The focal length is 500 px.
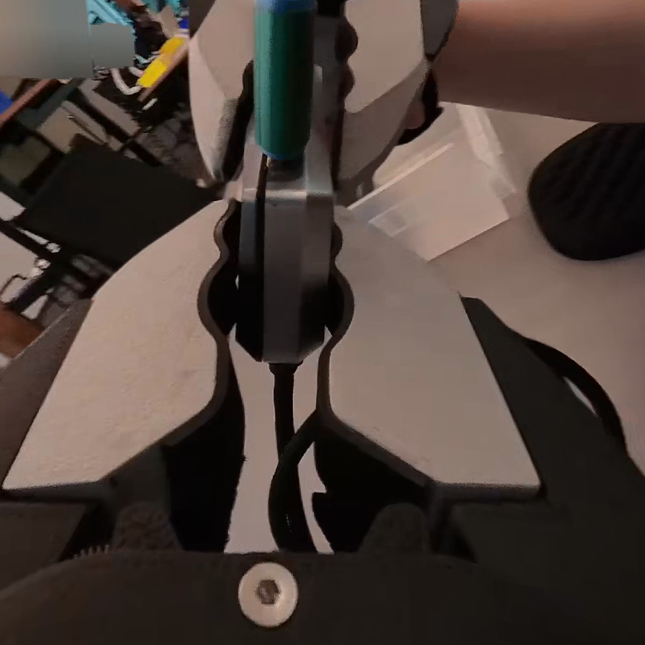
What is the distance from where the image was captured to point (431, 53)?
0.149 metres

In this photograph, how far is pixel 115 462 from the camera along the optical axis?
0.223 ft

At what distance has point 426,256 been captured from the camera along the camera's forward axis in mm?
474

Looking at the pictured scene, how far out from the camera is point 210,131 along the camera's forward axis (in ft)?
0.429

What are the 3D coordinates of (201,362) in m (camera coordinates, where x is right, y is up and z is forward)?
(-0.020, -0.005, 0.081)

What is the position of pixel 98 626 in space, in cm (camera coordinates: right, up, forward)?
(-2.2, -2.8, 5.1)

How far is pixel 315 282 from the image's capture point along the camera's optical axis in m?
0.097

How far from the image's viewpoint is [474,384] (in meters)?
0.081

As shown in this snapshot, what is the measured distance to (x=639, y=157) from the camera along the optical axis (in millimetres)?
359

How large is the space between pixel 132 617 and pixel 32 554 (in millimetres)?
16

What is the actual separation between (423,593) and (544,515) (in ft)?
0.067

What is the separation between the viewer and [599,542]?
0.065m

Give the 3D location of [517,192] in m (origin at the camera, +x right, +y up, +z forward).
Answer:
(0.173, 0.122, 0.453)

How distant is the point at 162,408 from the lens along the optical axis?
0.074 m
